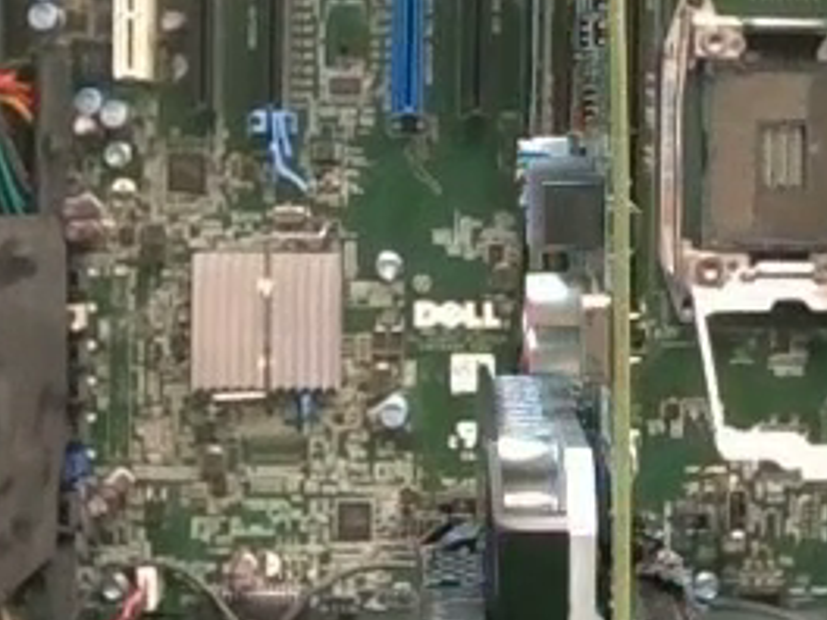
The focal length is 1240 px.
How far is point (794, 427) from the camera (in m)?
0.386
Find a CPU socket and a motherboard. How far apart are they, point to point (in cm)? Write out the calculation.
CPU socket: at (781, 108), depth ~ 38.1 cm
Motherboard: at (336, 208), depth ~ 37.7 cm
Difference in the image plane ~ 14.0 cm
Depth difference = 38.1 - 37.7 = 0.4 cm
Total distance = sqrt(difference in the image plane**2 + depth difference**2) = sqrt(14.0**2 + 0.4**2) = 14.0 cm
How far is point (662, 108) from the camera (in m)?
0.380
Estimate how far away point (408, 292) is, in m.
0.379
